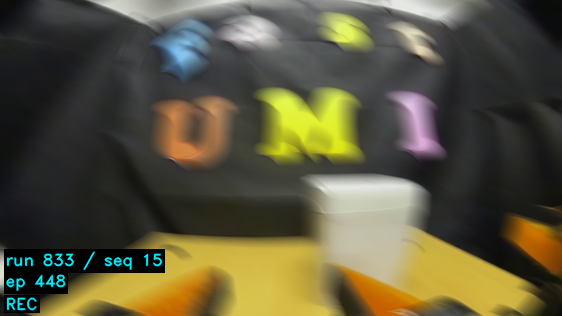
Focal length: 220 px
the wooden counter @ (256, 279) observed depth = 45 centimetres
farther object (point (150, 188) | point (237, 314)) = point (150, 188)
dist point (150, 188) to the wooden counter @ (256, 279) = 54 centimetres
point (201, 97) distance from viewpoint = 78 centimetres
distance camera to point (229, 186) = 73 centimetres
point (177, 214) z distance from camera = 71 centimetres
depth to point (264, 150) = 76 centimetres
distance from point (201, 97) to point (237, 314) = 80 centimetres
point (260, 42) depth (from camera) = 81 centimetres
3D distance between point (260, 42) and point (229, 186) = 69 centimetres
